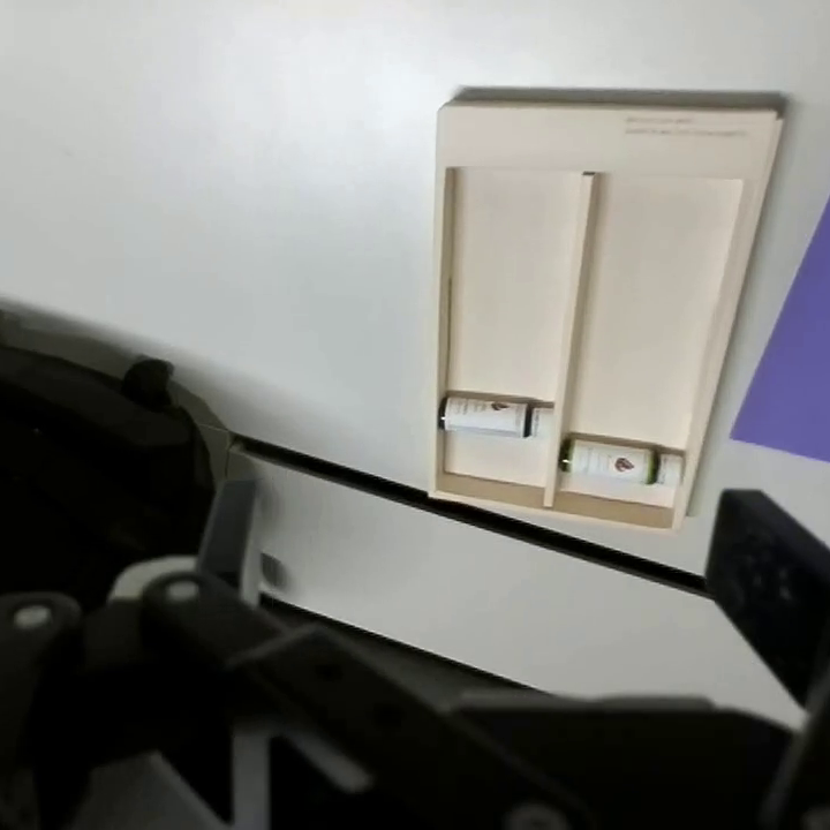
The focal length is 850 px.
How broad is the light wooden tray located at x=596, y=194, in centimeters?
18.5 centimeters
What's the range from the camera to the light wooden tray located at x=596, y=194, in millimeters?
515 millimeters
